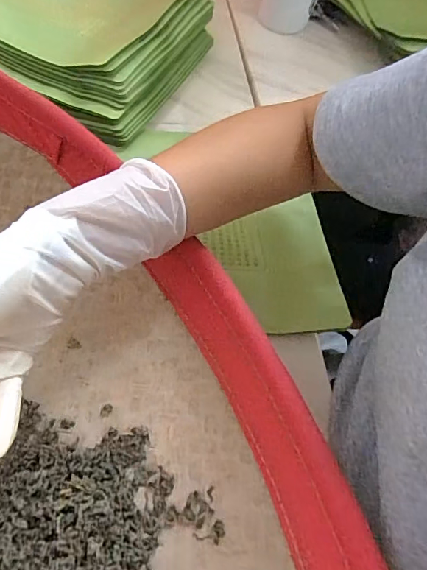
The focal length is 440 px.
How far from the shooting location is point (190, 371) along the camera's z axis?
0.330 metres

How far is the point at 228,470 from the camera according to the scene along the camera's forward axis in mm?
312

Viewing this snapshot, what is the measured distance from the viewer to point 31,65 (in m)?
0.405

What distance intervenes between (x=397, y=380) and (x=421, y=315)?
3.6 centimetres

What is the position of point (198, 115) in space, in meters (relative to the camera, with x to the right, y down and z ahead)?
(-0.021, -0.199, 0.482)

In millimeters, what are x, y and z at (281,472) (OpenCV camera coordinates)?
(34, 105, 293)

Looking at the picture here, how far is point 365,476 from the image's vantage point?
32.1cm

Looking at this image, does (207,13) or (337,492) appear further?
(207,13)

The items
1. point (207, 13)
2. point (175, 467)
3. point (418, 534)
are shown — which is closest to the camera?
point (418, 534)

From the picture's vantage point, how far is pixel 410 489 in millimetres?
261

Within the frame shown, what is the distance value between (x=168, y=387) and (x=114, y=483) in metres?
0.070

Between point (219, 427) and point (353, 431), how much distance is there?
0.091 m

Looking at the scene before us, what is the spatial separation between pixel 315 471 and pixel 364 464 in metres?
0.057

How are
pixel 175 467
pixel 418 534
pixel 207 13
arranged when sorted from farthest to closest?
pixel 207 13, pixel 175 467, pixel 418 534

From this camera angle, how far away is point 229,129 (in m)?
0.300

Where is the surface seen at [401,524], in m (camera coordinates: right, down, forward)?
(0.088, 0.115, 0.268)

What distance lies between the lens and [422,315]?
260 mm

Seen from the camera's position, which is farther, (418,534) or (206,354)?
(206,354)

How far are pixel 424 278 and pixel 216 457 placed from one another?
17.0 cm

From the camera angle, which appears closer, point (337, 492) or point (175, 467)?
point (337, 492)

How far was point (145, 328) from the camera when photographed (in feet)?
1.119

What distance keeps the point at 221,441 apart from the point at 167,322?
8.7 centimetres

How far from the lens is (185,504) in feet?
0.997
